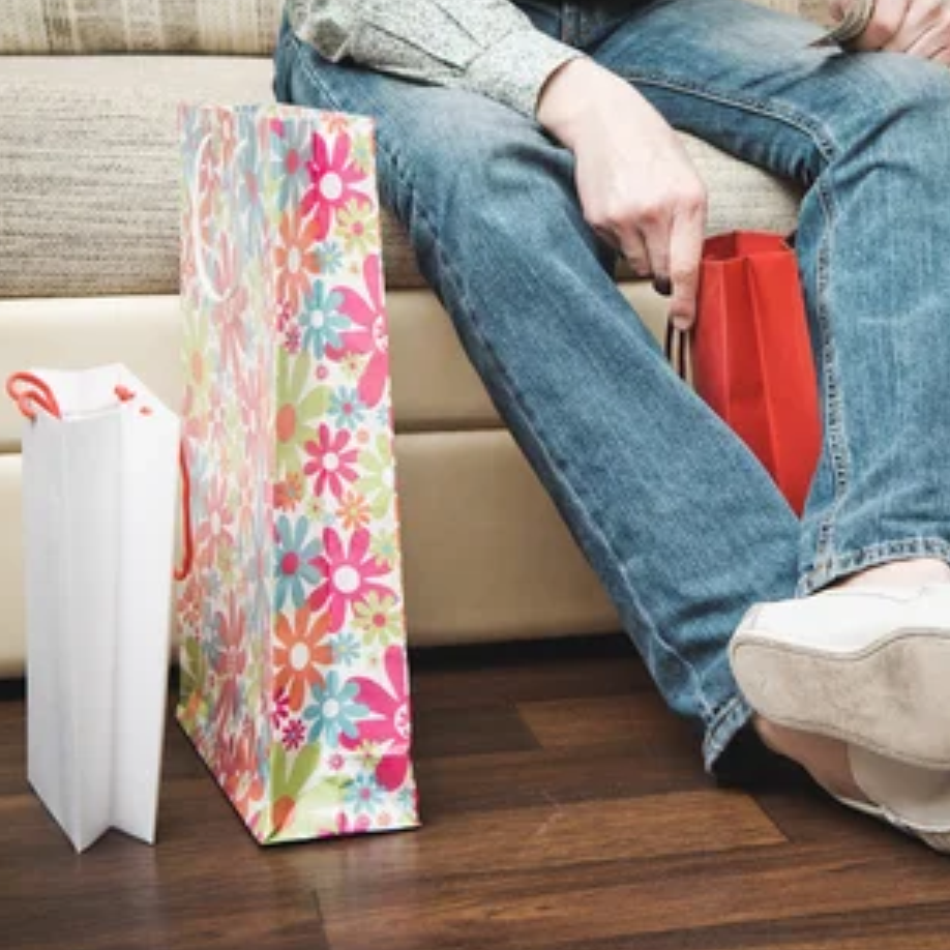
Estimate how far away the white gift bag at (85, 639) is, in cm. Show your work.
Endpoints: (104, 365), (131, 837)
Actual size: about 27.0 cm
Size in the image = sqrt((131 - 104)^2 + (837 - 365)^2) = 473 px
Focal length: about 1900 px
Depth = focal length * actual size / size in the image = 1900 * 27.0 / 473 = 108.5 cm
